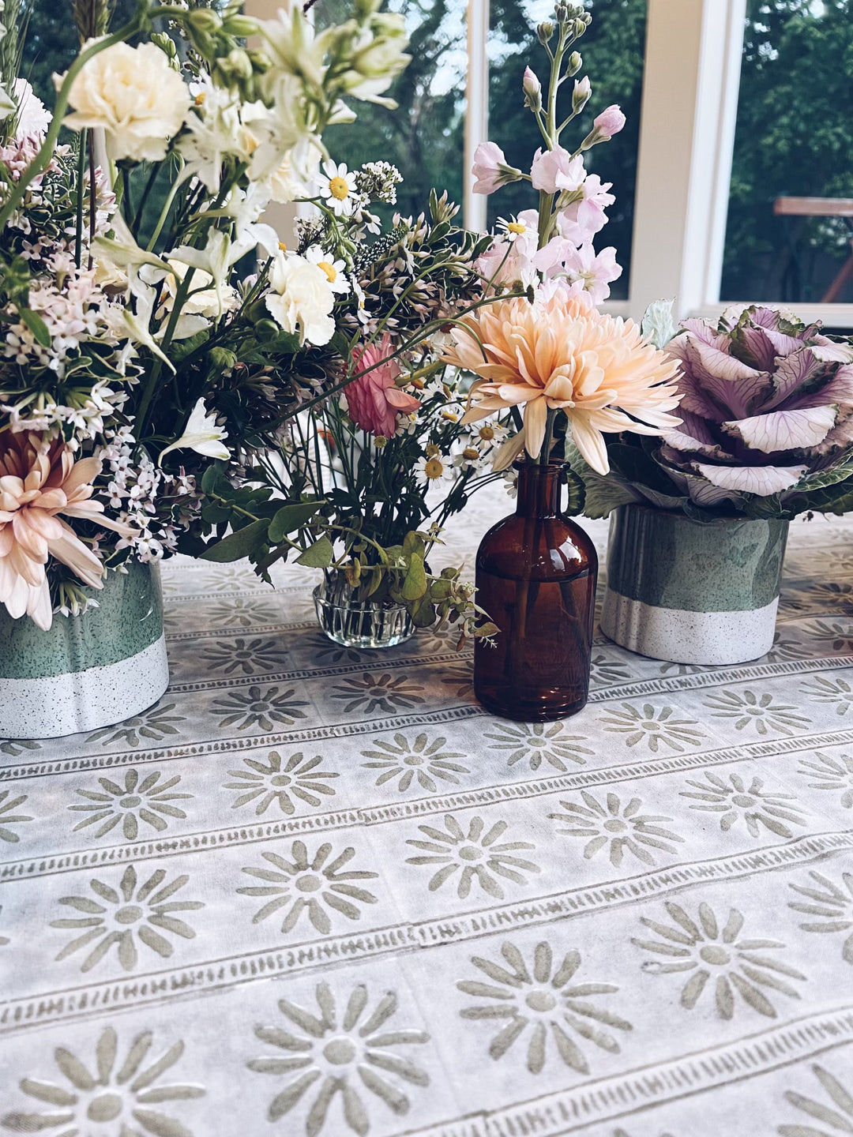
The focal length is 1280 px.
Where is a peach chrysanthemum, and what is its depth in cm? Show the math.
Position in the image: (563, 372)
Opposite edges: (454, 340), (677, 403)
Size in the image = √((677 − 454)² + (403 − 340)²) = 232 px
Physical size ≈ 11.8 cm
Depth = focal length × physical size / size in the image = 1280 × 11.8 / 232 = 65.1 cm
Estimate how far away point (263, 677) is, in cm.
77.2
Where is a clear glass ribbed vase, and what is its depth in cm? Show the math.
Position in the image: (358, 615)
Opposite edges: (314, 594), (408, 638)
Size in the image = √((408 − 314)² + (638 − 594)²) = 104 px
Physical size ≈ 6.5 cm
Depth = focal length × physical size / size in the image = 1280 × 6.5 / 104 = 80.0 cm
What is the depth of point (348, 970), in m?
0.54
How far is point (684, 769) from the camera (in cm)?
67.5
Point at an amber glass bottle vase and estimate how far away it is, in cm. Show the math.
Position in the image: (535, 605)
Opposite edges: (531, 721), (540, 467)
Size in the image = √((540 − 531)² + (721 − 467)²) = 254 px
Physical size ≈ 14.1 cm
Depth = focal length × physical size / size in the image = 1280 × 14.1 / 254 = 71.1 cm
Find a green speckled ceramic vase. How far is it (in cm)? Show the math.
Position in the image: (692, 584)
Opposite edges: (607, 576), (778, 594)
Size in the image = √((778 − 607)² + (594 − 576)²) = 172 px
Physical size ≈ 10.6 cm
Depth = focal length × physical size / size in the image = 1280 × 10.6 / 172 = 78.9 cm
